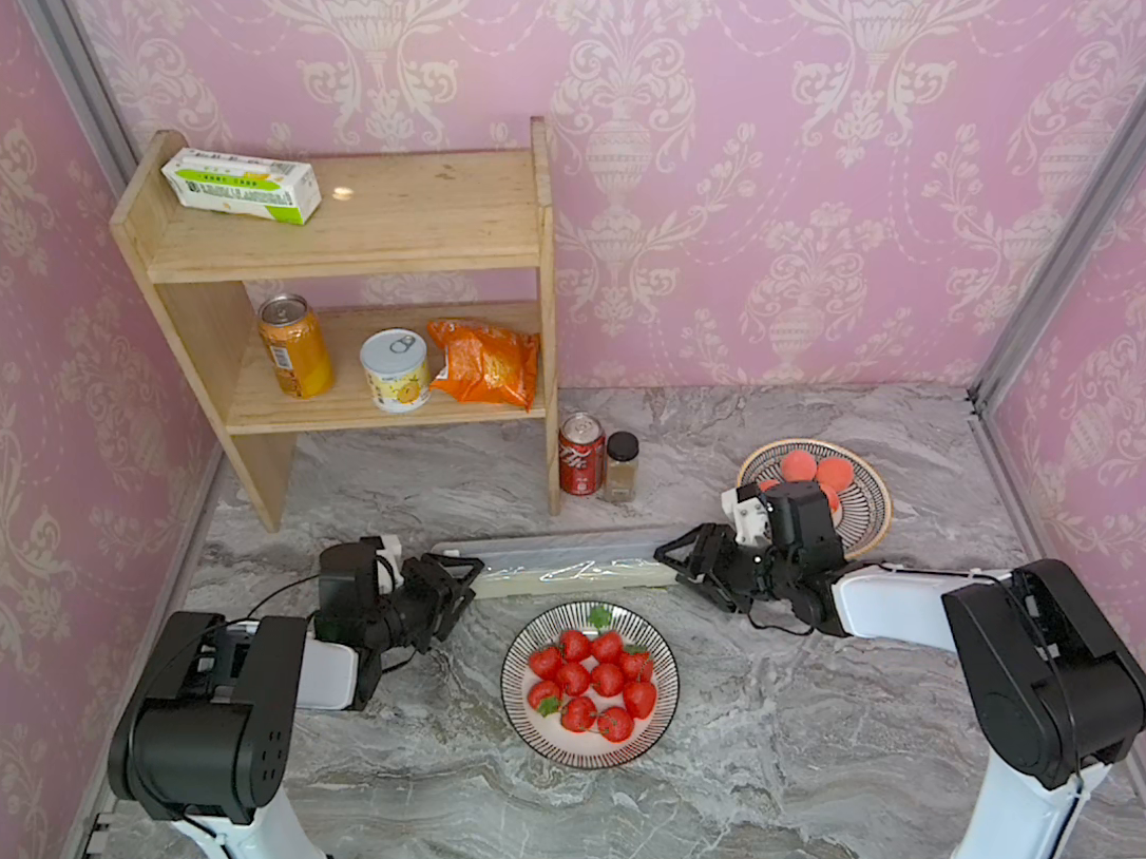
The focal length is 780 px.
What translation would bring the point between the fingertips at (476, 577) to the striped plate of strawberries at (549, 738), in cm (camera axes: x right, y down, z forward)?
9.2, 16.6, -8.9
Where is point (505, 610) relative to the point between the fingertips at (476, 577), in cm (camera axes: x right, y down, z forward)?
3.4, 4.6, 3.0
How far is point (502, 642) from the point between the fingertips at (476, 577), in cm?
8.6
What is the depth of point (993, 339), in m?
1.19
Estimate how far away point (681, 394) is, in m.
1.24
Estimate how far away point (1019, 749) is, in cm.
51.6
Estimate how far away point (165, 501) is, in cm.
109.0
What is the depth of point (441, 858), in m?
0.81
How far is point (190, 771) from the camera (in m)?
0.48
